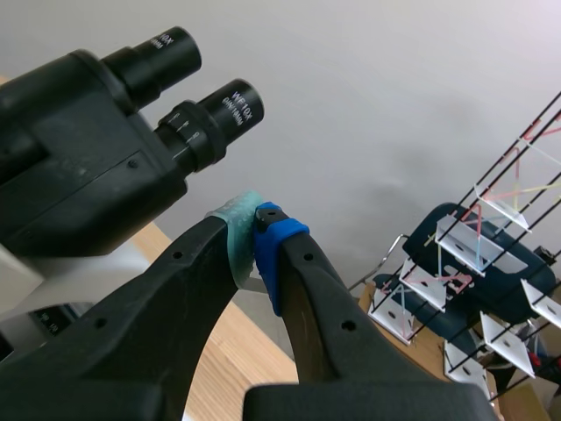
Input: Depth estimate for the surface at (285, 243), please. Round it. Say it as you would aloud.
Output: ten centimetres
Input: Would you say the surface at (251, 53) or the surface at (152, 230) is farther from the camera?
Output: the surface at (251, 53)
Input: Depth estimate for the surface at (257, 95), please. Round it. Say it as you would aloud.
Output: nineteen centimetres
